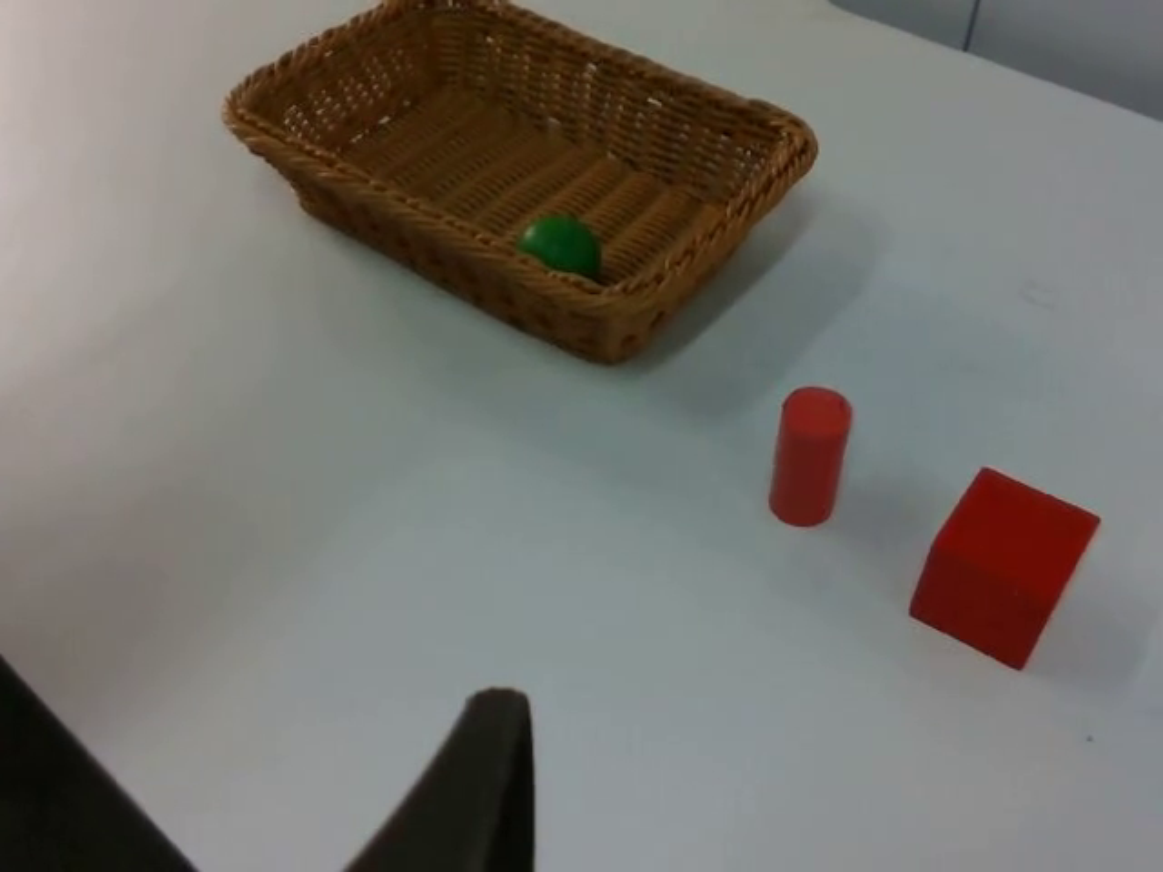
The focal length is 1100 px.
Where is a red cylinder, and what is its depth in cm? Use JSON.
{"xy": [809, 456], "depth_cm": 45.2}
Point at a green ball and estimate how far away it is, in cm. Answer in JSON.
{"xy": [560, 246], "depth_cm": 54.0}
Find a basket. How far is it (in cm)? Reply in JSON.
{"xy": [529, 173], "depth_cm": 65.7}
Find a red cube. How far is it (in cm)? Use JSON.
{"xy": [1003, 565], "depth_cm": 40.5}
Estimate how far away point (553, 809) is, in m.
0.406
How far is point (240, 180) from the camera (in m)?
0.676
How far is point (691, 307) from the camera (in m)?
0.585
